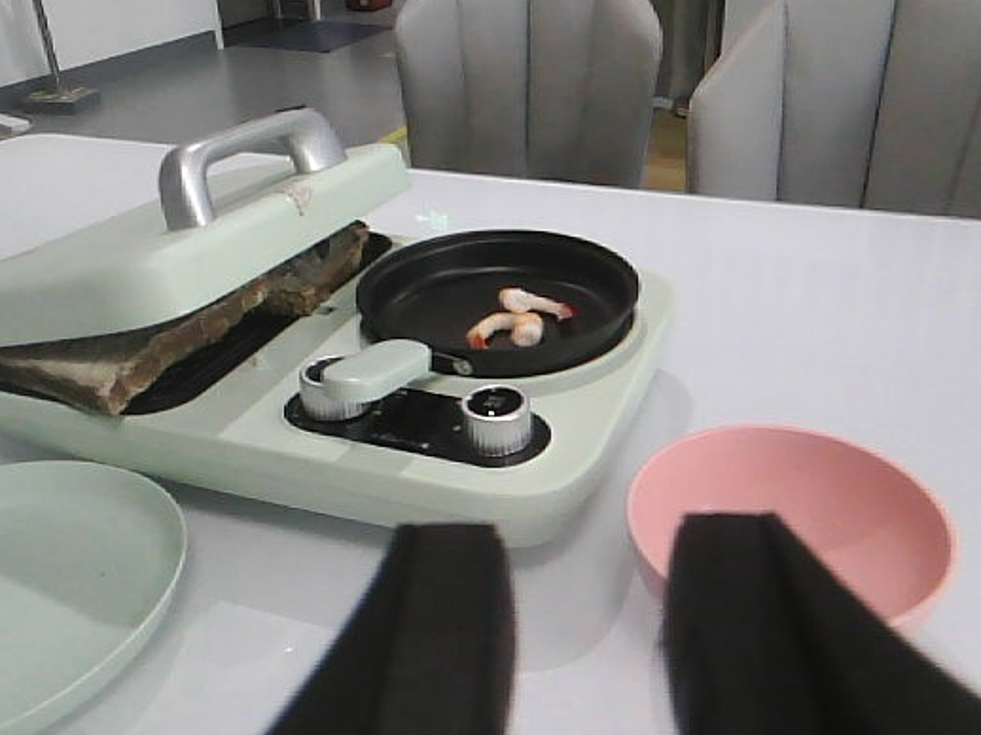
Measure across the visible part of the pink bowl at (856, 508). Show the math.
Actual size ~ 13.0 cm
Edges: (628, 498), (953, 543)
Apparent size = sqrt((953 - 628)**2 + (543 - 498)**2) = 328 px
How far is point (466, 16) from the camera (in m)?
1.733
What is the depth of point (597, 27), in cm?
170.4
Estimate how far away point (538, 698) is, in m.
0.378
